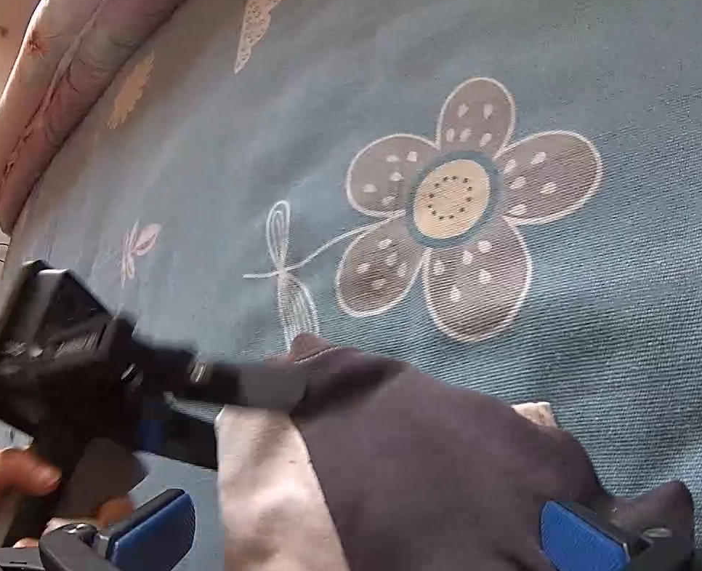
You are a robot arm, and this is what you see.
1. What depth would a depth sensor at the camera report for the spot at (x=250, y=251), in millimeters?
379 mm
2. What's the depth of the spot at (x=357, y=387) in this frame, in millimeters?
225 mm
3. The spot at (x=253, y=262) or the spot at (x=352, y=537): which one is nearer the camera?
the spot at (x=352, y=537)
4. camera to the spot at (x=663, y=50) distance pls
[millimeters]
196 mm
5. Do you think the spot at (x=138, y=116) or the spot at (x=555, y=374) is closer to the camera?
the spot at (x=555, y=374)
6. Between the spot at (x=253, y=262) and the spot at (x=138, y=116), what's the distance, in millimeters?
456 mm
